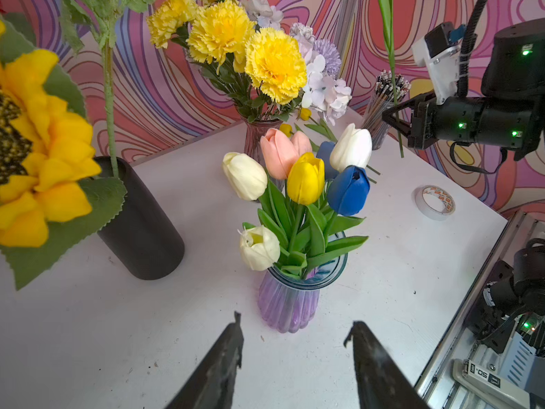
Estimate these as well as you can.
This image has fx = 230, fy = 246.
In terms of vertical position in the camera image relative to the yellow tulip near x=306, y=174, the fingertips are further down.
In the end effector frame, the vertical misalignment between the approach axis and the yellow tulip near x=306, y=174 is 22 mm up.
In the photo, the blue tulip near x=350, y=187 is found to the right of the gripper.
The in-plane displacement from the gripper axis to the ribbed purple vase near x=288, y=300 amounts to 10 mm to the left and 164 mm down.
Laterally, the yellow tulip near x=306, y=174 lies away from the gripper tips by 9 mm to the right.
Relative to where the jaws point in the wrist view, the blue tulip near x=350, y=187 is 17 mm up.
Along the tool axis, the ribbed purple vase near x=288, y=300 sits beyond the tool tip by 166 mm.
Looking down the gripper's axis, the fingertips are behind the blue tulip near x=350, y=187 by 106 mm.
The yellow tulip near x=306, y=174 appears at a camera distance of 191 mm.
